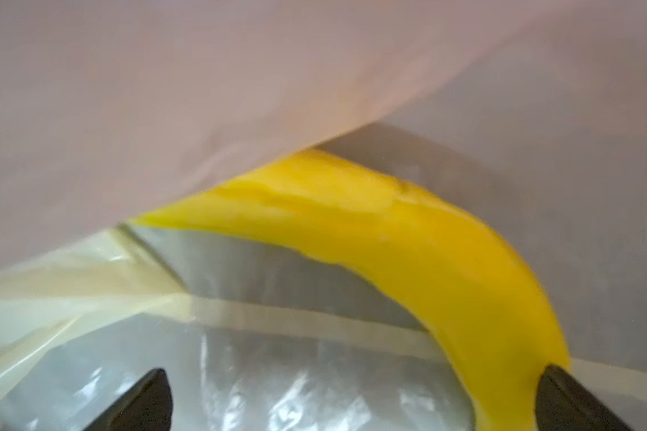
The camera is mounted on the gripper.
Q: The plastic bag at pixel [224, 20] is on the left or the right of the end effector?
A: Left
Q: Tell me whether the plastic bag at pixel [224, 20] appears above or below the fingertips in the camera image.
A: Above
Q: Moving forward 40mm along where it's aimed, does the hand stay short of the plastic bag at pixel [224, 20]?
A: Yes
